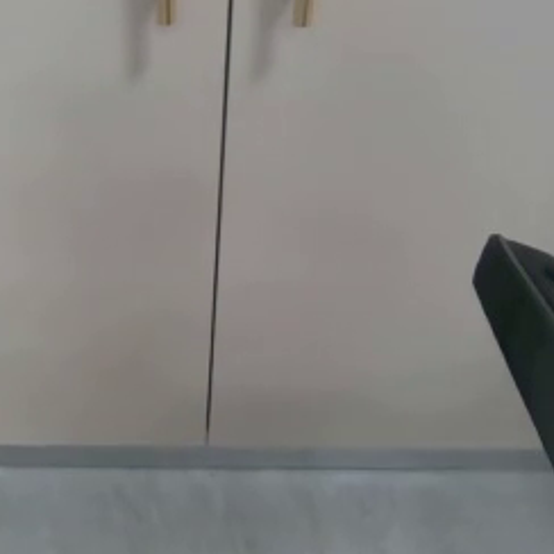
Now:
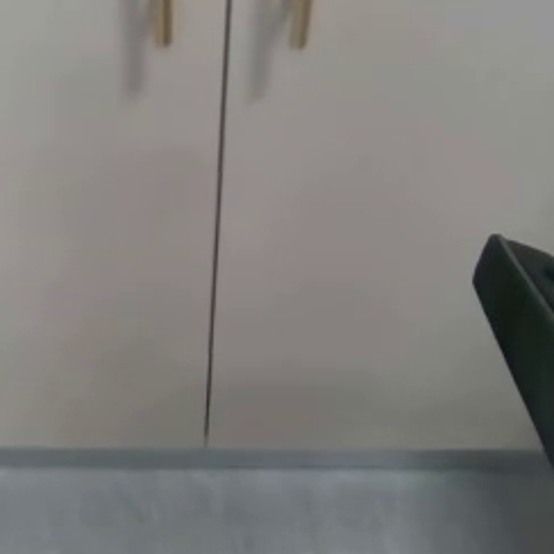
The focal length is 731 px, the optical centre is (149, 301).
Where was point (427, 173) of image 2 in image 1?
[431, 161]
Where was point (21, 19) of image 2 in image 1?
[23, 1]
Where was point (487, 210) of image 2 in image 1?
[490, 199]
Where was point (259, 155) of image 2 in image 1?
[262, 142]
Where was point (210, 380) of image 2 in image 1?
[211, 375]
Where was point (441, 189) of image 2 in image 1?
[444, 178]
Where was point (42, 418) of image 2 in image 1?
[41, 415]
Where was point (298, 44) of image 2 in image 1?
[301, 22]
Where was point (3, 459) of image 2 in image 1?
[1, 459]
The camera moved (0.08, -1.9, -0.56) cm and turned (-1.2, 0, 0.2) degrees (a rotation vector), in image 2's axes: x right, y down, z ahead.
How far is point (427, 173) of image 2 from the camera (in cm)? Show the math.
In image 1: (431, 161)
Lens distortion: small
Corrected for the turn = (431, 161) rotated by (1.2, 0, -0.2) degrees = (432, 144)
Disparity in y = 144 − 173 = -29 px
Pixels from centre = 144 − 301 = -157 px
Depth = (focal length × move down − pixels from centre × move ahead) / disparity = (731 × (-1.9) − (-157) × (-0.56)) / (-29) = (-1388.9 − 87.92) / (-29) = -1476.82 / (-29) = 50.9 cm
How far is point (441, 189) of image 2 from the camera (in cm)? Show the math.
In image 1: (444, 178)
Lens distortion: small
Corrected for the turn = (444, 178) rotated by (1.2, 0, -0.2) degrees = (445, 161)
Disparity in y = 161 − 189 = -28 px
Pixels from centre = 161 − 301 = -140 px
Depth = (focal length × move down − pixels from centre × move ahead) / disparity = (731 × (-1.9) − (-140) × (-0.56)) / (-28) = (-1388.9 − 78.4) / (-28) = -1467.3 / (-28) = 52.4 cm
